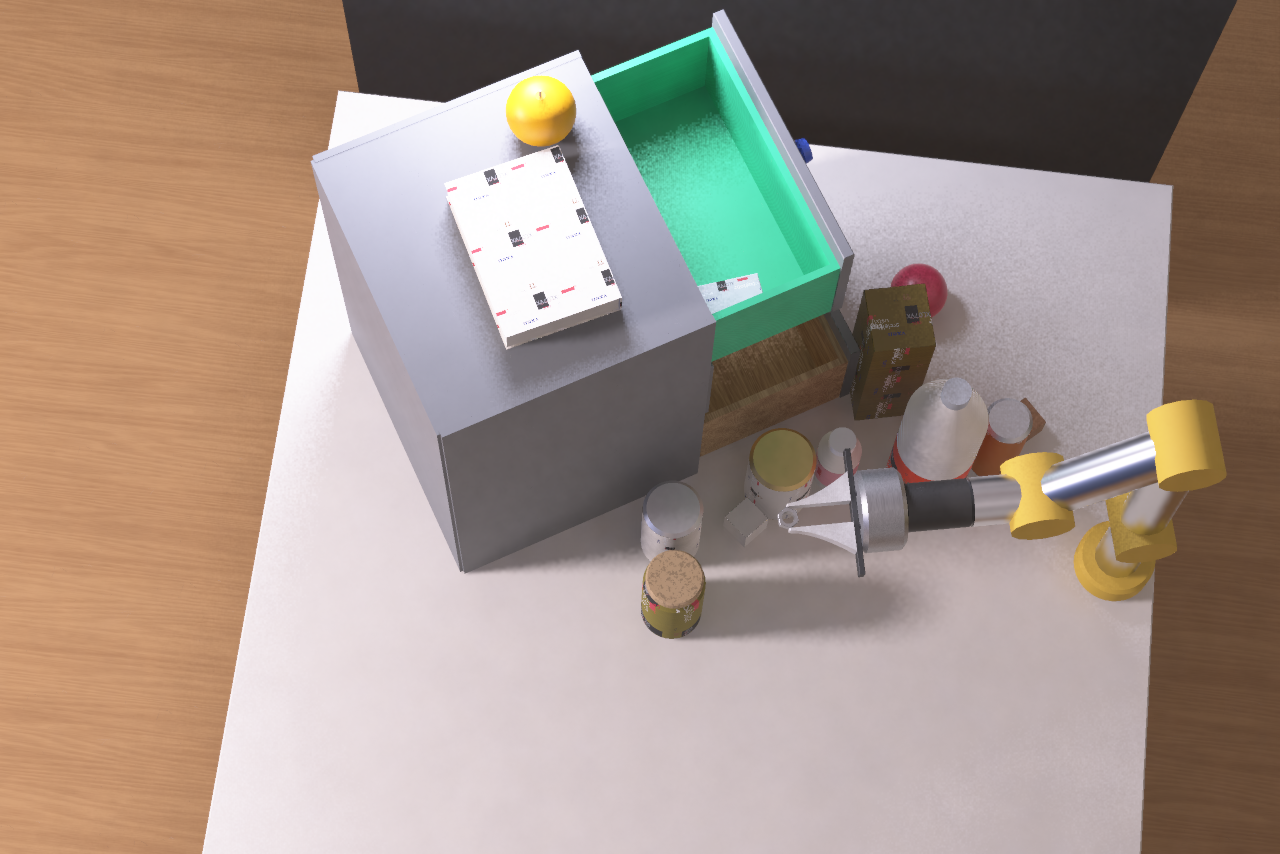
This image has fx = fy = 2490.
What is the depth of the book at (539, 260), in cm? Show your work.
Real size ≈ 17.9 cm
Endpoints: (501, 164), (566, 328)
Size in the image = √((566 - 501)² + (328 - 164)²) = 176 px
Distance from the camera = focal length × real size / size in the image = 2490 × 17.9 / 176 = 253.2 cm
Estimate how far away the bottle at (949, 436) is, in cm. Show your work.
Real size ≈ 8.4 cm
Endpoints: (902, 420), (979, 446)
Size in the image = √((979 - 902)² + (446 - 420)²) = 81 px
Distance from the camera = focal length × real size / size in the image = 2490 × 8.4 / 81 = 258.2 cm
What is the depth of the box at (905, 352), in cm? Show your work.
Real size ≈ 7.6 cm
Endpoints: (861, 351), (932, 353)
Size in the image = √((932 - 861)² + (353 - 351)²) = 71 px
Distance from the camera = focal length × real size / size in the image = 2490 × 7.6 / 71 = 266.5 cm
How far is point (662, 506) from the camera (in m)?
2.698
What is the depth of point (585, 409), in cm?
247.9
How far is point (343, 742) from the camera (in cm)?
272.7
